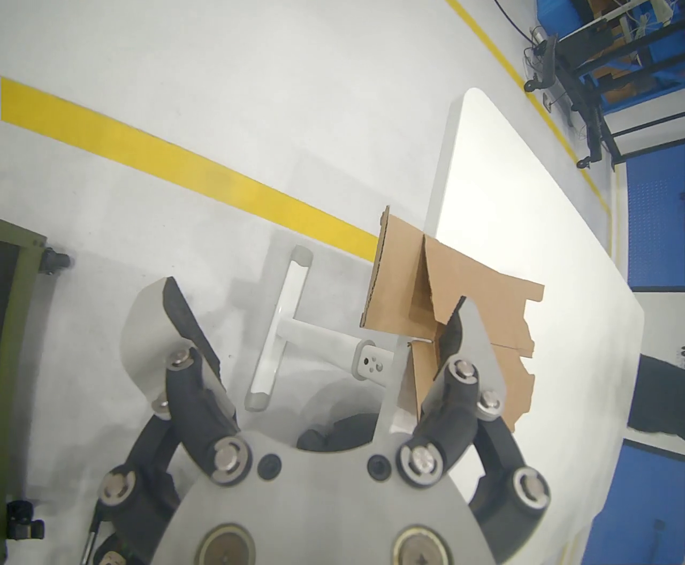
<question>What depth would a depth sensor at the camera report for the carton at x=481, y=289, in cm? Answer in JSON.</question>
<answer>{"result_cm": 21.8}</answer>
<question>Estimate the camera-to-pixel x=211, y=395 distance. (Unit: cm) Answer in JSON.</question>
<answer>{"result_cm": 7.6}</answer>
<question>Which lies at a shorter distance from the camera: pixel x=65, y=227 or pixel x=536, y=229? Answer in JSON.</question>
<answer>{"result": "pixel x=536, y=229"}</answer>
